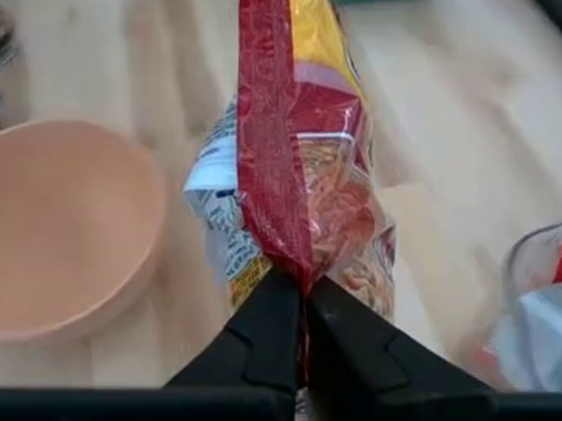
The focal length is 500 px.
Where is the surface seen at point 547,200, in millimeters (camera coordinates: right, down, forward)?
(197, -8, 385)

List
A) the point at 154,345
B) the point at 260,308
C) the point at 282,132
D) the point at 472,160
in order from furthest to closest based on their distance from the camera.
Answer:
the point at 472,160 > the point at 154,345 > the point at 282,132 > the point at 260,308

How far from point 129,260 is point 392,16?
348 millimetres

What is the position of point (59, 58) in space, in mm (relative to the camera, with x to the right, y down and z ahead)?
(-210, -145, 461)

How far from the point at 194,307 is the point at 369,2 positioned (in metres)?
0.355

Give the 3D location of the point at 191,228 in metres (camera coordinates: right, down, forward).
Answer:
(-0.066, 0.013, 0.367)

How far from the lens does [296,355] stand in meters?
0.071

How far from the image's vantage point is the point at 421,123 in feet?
1.387

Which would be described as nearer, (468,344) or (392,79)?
(468,344)

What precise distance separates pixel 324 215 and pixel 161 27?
443mm

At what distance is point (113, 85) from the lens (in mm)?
442

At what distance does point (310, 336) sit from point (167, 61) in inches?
16.62

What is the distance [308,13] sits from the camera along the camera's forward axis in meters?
0.127

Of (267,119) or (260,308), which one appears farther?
(267,119)

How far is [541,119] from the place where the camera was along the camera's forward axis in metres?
0.426

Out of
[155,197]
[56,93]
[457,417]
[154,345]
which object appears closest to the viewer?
[457,417]

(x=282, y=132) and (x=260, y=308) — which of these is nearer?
(x=260, y=308)

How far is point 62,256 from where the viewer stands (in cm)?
33.9

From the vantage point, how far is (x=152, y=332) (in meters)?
0.326

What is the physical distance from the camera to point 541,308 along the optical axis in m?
0.270

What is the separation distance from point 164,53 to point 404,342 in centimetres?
44.6

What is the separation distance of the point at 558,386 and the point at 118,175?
279 mm

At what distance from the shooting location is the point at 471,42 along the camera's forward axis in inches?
18.76
